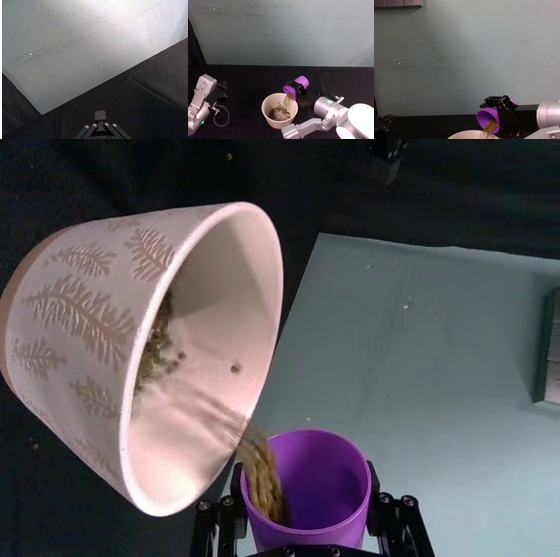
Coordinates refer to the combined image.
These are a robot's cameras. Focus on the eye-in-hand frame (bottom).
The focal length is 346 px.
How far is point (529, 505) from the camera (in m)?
0.63
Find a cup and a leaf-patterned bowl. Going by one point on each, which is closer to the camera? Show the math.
Cup: at (306, 486), depth ≈ 16.0 cm
Leaf-patterned bowl: at (201, 358), depth ≈ 20.3 cm
Depths: 16.0 < 20.3
Closer: cup
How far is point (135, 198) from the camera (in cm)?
16.5
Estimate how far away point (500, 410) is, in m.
0.68
